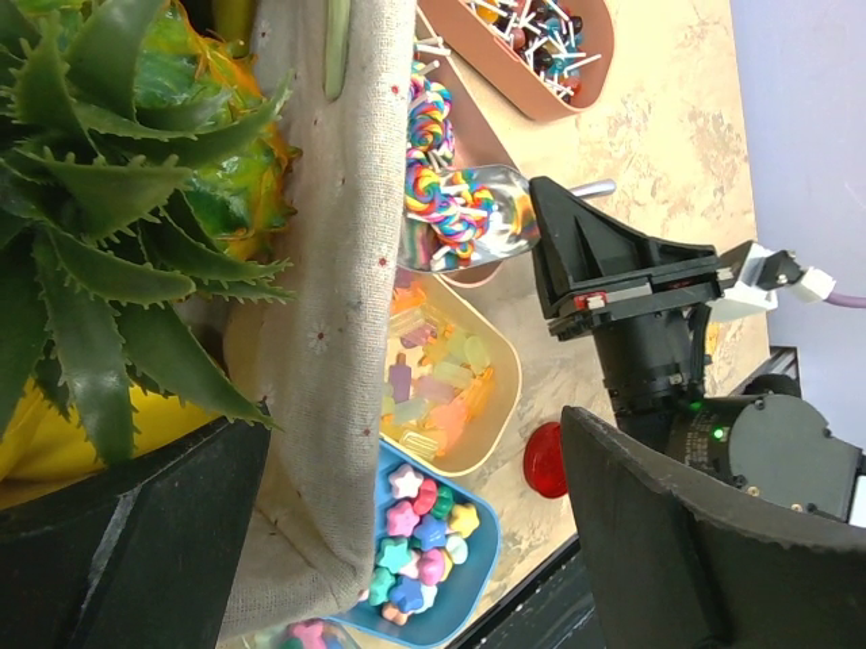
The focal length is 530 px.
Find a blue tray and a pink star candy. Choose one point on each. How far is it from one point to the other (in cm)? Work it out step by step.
Blue tray: at (437, 625), depth ≈ 35.6 cm
Pink star candy: at (401, 517), depth ≈ 34.9 cm
Offset across the image ≈ 8.1 cm
Depth offset = 35.6 - 34.9 = 0.7 cm
Distance = √(offset across the image² + depth offset²) = √(8.1² + 0.7²) = 8.1 cm
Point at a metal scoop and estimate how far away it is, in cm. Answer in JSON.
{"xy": [512, 235], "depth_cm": 32.3}
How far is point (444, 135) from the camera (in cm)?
34.0
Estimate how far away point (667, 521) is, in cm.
8.1
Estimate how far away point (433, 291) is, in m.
0.341
